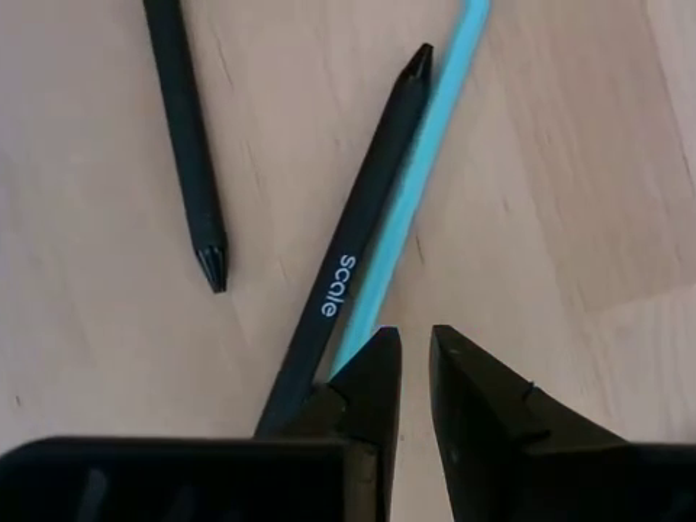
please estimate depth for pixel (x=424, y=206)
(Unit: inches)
5.5
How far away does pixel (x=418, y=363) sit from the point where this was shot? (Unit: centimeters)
8.2
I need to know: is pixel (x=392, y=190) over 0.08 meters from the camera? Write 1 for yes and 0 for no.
1
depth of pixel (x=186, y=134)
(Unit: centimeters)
13.9
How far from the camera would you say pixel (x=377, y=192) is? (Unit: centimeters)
13.5
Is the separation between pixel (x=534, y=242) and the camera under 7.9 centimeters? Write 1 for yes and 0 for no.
0
